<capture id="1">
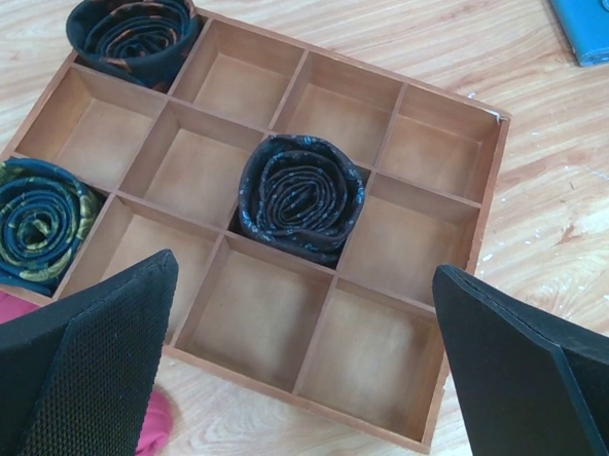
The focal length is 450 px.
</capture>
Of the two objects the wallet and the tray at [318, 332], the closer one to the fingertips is the tray.
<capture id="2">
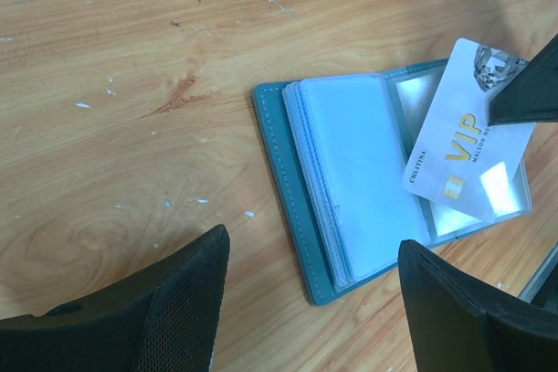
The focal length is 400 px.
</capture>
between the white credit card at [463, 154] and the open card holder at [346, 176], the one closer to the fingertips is the open card holder.
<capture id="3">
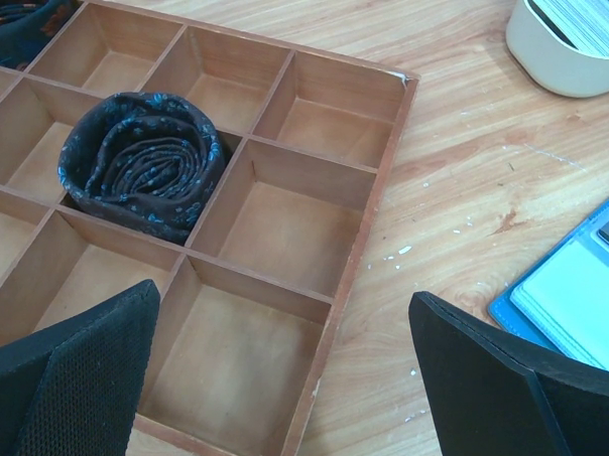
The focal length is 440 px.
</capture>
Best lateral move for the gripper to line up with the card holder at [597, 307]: right.
